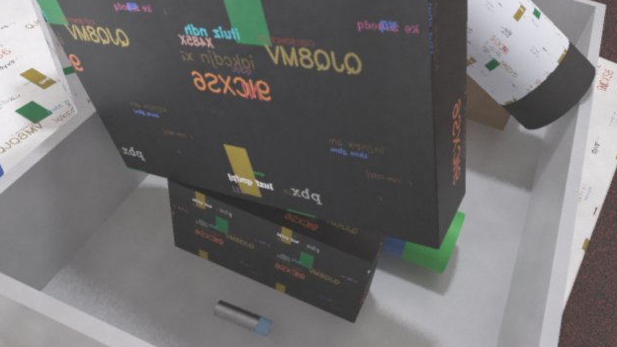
- sensor-to-point (478, 99) distance: 61.3 cm
- closest to lens, the battery at (243, 317) or point (512, 165): The battery at (243, 317)
- the box at (278, 247) depth estimate: 43.1 cm
- camera depth of point (557, 152): 51.3 cm
- lens-to-point (58, 322) distance: 32.3 cm
